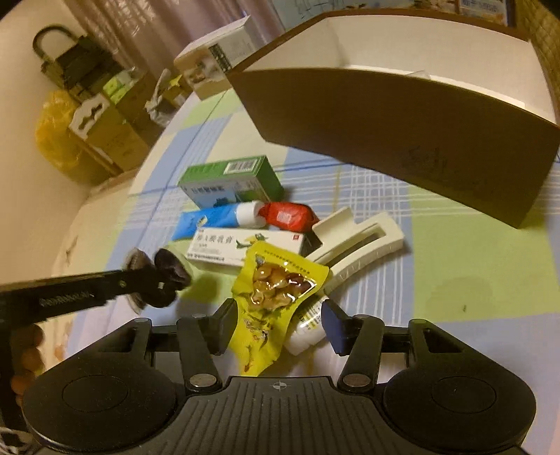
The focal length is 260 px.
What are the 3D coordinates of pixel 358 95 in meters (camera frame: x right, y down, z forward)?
(0.064, -0.118, 0.181)

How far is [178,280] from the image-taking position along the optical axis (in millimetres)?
232

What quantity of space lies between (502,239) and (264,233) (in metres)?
0.218

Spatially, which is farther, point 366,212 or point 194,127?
point 194,127

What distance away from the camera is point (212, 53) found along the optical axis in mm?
427

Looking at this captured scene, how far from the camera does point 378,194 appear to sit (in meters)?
0.240

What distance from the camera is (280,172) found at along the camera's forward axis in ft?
1.008

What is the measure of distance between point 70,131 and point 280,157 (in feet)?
4.327

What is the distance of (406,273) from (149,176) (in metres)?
0.448

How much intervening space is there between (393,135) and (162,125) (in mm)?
1067

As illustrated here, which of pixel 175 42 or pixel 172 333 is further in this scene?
pixel 175 42

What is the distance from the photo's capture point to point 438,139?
16.3cm

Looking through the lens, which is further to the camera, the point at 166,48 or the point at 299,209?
the point at 166,48

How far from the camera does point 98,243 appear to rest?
3.024 feet

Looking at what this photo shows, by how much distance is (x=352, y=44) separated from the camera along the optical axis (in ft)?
1.122

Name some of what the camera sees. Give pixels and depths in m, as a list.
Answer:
- white hair clip (354,242): 0.199 m

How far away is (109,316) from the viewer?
30.2cm

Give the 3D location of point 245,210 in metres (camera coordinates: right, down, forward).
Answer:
(-0.033, -0.031, 0.257)
